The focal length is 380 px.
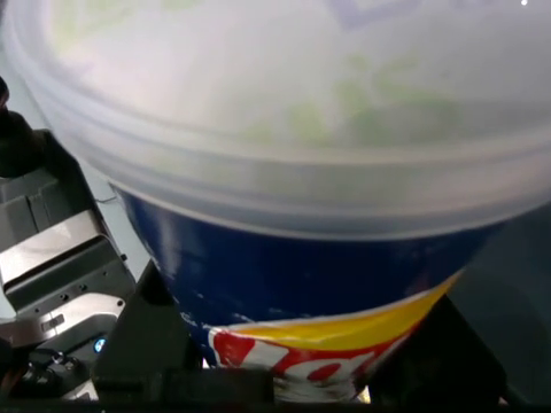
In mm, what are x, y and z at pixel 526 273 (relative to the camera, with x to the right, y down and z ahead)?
(151, 41, 240)

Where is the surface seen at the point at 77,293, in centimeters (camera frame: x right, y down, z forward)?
(-24.3, 10.6, 43.9)

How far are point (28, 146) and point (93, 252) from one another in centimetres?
19.6

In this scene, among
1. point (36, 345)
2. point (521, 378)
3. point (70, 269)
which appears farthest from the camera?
point (70, 269)

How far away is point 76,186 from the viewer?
1.736 ft

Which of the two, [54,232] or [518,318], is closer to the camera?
[518,318]

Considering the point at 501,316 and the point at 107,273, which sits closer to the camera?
the point at 501,316

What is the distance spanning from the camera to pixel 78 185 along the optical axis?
531 mm

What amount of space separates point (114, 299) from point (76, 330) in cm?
5.1

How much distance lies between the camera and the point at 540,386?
20.8 centimetres

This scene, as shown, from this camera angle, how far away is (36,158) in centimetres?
53.0

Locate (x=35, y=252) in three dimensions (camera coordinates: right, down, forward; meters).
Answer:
(-0.313, 0.061, 0.461)

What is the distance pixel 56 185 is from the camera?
0.527 meters

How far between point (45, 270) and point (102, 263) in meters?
0.070

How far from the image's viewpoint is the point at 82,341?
40.2 cm

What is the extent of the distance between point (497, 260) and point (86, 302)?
1.358 ft

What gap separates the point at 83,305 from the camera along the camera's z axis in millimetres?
423

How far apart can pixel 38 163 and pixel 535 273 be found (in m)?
0.602

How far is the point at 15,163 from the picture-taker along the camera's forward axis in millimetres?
511

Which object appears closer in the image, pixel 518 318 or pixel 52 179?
pixel 518 318

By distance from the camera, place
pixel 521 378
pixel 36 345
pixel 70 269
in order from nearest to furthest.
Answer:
pixel 521 378
pixel 36 345
pixel 70 269

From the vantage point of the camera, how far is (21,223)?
48.9 cm

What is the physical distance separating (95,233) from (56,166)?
14.3 centimetres
